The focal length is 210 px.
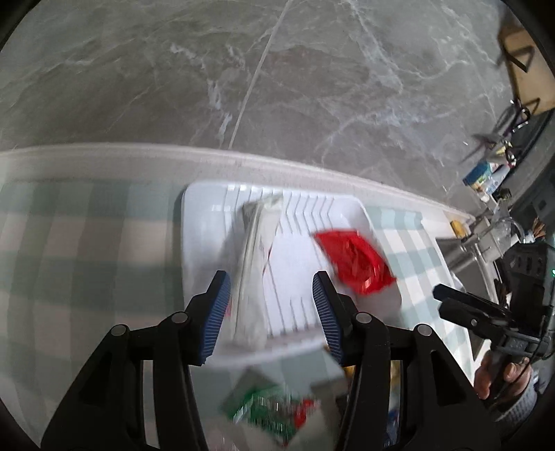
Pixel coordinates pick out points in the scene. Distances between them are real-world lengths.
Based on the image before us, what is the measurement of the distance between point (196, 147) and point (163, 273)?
0.496 feet

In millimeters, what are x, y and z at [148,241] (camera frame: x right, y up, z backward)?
(-152, -23, -230)

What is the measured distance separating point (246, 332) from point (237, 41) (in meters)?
0.301

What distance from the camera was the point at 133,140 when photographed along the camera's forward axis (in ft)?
0.660

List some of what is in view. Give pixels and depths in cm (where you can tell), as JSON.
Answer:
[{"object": "checked cloth", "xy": [86, 243]}, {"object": "red pack", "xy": [353, 260], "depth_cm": 28.8}, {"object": "white pack", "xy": [257, 249], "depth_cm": 23.3}, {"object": "white tray", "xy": [194, 222], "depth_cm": 26.9}]

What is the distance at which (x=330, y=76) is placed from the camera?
207 mm

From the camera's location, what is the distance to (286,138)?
0.877ft

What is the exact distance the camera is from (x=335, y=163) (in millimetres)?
335

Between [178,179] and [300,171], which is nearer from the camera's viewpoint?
[178,179]

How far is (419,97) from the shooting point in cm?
22.9

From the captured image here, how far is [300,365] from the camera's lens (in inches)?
8.36

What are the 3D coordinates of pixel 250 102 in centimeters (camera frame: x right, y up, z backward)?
(-2.6, 13.6, -21.5)

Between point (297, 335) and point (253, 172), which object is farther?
point (253, 172)

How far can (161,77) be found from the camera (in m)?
0.169

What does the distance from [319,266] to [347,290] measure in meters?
0.057

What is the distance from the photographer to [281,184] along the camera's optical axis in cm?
32.5

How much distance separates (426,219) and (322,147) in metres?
0.524
